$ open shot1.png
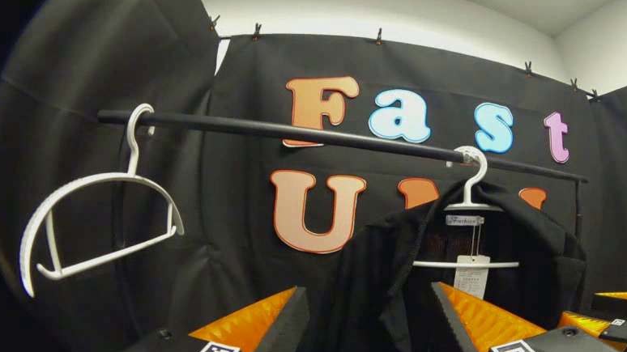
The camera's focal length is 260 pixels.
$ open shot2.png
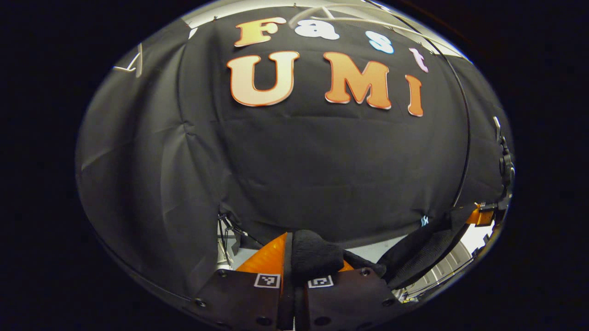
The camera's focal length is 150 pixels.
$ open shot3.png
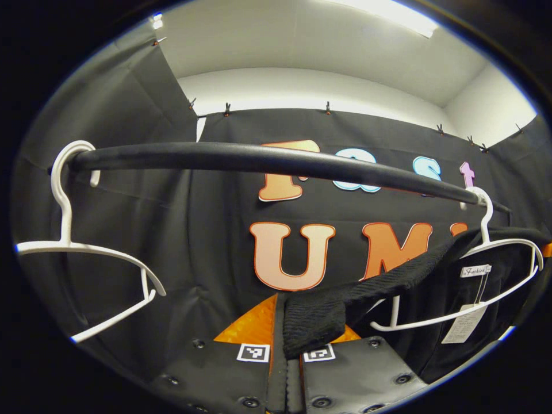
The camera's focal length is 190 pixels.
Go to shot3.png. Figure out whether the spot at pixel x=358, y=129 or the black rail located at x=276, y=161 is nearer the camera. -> The black rail located at x=276, y=161.
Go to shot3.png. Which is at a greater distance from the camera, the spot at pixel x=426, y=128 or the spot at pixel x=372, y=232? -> The spot at pixel x=426, y=128.
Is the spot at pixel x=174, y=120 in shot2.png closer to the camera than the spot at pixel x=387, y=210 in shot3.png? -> Yes.
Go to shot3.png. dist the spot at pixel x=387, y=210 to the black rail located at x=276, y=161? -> 0.705 m.
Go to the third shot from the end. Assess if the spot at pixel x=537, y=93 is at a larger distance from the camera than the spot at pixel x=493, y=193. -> Yes.
